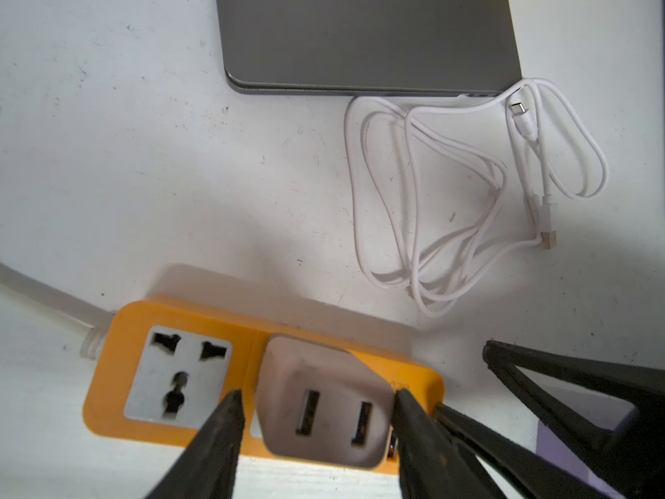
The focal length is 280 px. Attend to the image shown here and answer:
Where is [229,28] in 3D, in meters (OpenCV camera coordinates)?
(-0.056, -0.112, 0.146)

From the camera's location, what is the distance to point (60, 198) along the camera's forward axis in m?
0.12

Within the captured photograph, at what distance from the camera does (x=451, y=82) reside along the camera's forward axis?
193 millimetres

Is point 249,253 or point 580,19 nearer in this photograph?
point 249,253

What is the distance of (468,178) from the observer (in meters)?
0.21

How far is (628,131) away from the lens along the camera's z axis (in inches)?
10.68

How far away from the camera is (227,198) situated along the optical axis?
15.0 centimetres

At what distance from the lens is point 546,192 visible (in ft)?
0.75

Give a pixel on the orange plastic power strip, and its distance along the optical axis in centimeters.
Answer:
(112, 366), 10.3 centimeters

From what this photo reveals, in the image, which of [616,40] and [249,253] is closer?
[249,253]

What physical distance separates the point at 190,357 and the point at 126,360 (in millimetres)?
23

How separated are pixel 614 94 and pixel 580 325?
0.655 feet

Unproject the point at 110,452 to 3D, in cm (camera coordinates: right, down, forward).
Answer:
(-10.4, 8.8, 12.4)

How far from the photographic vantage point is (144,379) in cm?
10.6

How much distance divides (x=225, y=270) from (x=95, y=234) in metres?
0.06

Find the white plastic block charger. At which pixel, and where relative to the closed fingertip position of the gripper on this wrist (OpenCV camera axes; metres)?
(322, 389), offset (0.004, -0.010, -0.012)

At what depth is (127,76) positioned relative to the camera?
0.451ft

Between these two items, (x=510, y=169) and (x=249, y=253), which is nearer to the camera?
(x=249, y=253)
